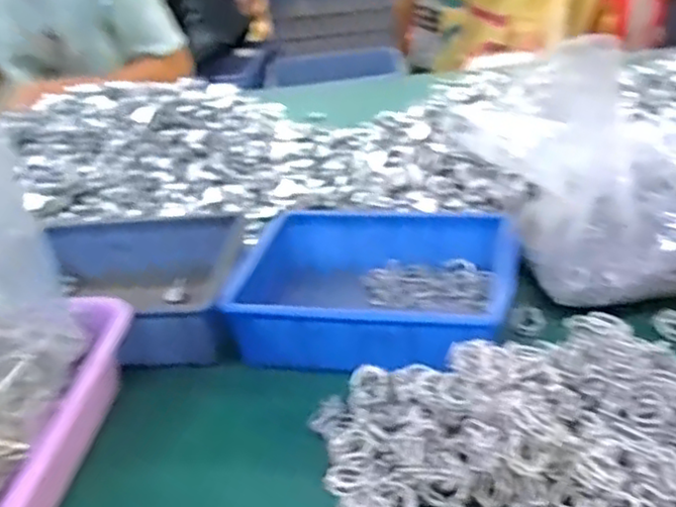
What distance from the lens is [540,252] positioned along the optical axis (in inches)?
24.88

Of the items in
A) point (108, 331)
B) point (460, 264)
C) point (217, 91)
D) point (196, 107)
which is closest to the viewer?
point (108, 331)

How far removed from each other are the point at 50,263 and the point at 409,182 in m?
0.421

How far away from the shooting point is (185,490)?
525 mm

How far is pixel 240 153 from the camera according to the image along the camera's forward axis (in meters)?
0.938

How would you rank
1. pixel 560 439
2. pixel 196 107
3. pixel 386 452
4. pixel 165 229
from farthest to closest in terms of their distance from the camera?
pixel 196 107, pixel 165 229, pixel 386 452, pixel 560 439

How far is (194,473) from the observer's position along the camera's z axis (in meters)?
0.538

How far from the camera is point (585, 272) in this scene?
0.598 meters

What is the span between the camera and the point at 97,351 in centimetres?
53.4

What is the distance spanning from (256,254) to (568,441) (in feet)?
1.132

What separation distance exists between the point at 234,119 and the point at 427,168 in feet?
1.032

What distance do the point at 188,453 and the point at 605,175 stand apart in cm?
43.3

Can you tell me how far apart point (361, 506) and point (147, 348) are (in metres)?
0.255

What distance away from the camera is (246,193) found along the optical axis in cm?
88.4

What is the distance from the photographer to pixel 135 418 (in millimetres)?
575

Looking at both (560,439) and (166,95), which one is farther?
(166,95)

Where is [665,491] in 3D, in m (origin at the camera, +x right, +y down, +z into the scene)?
(0.192, 0.139, 0.389)

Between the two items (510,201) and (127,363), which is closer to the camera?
(127,363)

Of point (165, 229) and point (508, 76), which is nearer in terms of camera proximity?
point (165, 229)

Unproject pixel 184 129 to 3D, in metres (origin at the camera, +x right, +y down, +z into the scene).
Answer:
(-0.202, -0.163, 0.938)

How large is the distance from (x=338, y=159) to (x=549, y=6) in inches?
62.25

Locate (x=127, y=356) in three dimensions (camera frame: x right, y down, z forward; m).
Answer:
(-0.180, 0.088, 0.600)

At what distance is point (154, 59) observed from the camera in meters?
1.342
